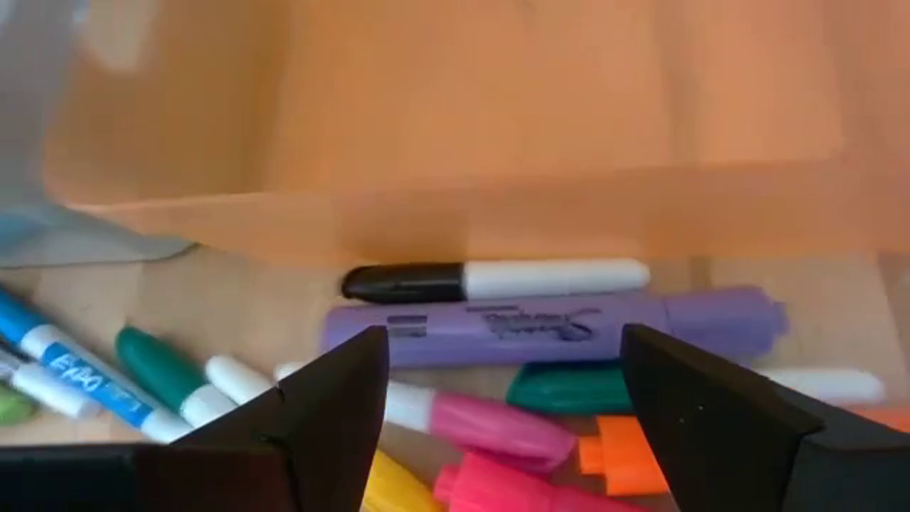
If the screen darkens row by row starting at the bottom, which of the purple marker seen at x=556, y=326 or the pink marker seen at x=477, y=421 goes dark first?
a. the pink marker b. the purple marker
a
Exchanging the green marker seen at x=165, y=367 with the black-capped white marker seen at x=491, y=282, does the black-capped white marker seen at x=491, y=282 travel toward the image's left or right side?
a. left b. right
a
Which is nearer the left edge of the frame, the black-capped white marker seen at x=491, y=282 or the green marker seen at x=165, y=367?
a. the green marker b. the black-capped white marker
a
